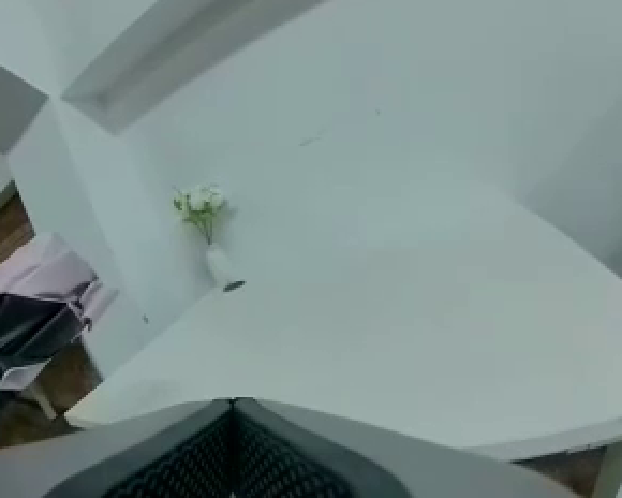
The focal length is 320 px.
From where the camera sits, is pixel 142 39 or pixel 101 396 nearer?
pixel 101 396

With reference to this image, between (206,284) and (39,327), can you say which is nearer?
(39,327)

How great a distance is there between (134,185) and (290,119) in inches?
22.00

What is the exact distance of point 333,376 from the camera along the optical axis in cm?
36.0

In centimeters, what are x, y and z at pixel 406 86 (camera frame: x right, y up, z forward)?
(21.8, 34.7, 67.4)

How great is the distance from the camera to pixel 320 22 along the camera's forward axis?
664 mm

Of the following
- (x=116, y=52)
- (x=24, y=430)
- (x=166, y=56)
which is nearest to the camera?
(x=116, y=52)

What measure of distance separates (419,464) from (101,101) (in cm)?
118.5

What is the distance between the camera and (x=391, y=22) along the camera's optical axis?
24.97 inches

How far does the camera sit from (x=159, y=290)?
36.74 inches

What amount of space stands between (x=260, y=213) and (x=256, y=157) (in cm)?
14.8

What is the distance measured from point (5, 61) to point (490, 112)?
1.225m

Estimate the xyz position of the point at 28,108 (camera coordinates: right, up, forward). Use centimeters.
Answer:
(-83.2, 44.0, 69.7)

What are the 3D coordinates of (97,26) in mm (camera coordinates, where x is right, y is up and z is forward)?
(-523, 590, 619)

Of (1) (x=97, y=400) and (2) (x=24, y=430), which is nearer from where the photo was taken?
(1) (x=97, y=400)

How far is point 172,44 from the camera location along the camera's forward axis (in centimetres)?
75.2

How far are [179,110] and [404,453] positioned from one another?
3.091 feet

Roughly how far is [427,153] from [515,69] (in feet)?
0.863

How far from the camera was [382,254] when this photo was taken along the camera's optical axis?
695 millimetres

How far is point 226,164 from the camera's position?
832 millimetres

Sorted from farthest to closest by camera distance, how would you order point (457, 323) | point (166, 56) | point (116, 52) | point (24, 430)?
point (24, 430) > point (166, 56) > point (116, 52) > point (457, 323)

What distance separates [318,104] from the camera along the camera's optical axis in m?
0.729

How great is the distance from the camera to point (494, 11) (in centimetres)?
57.6
